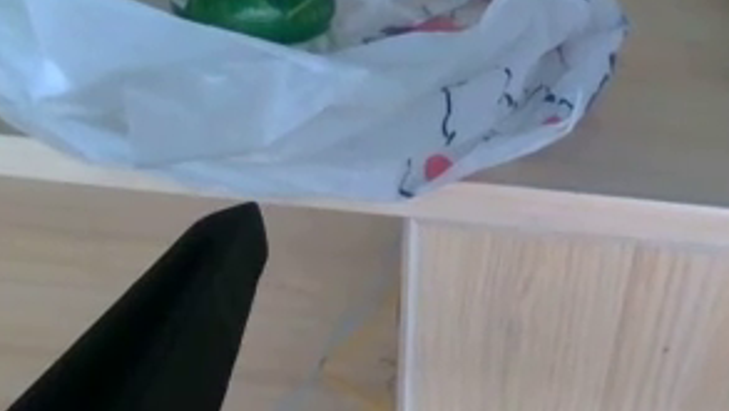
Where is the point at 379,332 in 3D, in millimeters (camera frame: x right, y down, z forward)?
(20, 146, 926)

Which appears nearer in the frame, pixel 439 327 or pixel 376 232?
pixel 439 327

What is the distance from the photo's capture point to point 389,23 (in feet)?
1.28

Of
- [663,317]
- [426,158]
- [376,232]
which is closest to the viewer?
[426,158]

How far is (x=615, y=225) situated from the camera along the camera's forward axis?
0.31 meters

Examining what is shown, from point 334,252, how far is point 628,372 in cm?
53.9

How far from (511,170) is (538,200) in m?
0.02

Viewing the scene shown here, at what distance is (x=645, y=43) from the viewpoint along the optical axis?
392 millimetres

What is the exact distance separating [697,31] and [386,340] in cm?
60.0

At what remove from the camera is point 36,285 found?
1.02 meters

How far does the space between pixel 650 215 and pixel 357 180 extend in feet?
0.39

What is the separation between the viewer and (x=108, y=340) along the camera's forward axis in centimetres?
9.7

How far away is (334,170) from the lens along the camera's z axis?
0.896 ft

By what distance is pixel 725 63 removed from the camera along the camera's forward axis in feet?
1.24

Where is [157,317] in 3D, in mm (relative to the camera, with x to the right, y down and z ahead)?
(-24, 14, 103)

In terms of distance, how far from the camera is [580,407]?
37.4 centimetres

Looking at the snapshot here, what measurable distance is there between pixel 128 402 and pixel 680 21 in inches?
15.58

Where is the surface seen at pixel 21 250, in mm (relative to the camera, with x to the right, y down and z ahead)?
(-375, 53, 990)

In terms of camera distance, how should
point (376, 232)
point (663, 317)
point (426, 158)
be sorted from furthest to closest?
point (376, 232) > point (663, 317) > point (426, 158)

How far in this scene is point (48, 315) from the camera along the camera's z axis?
104.7 cm

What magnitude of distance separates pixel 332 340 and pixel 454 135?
707mm
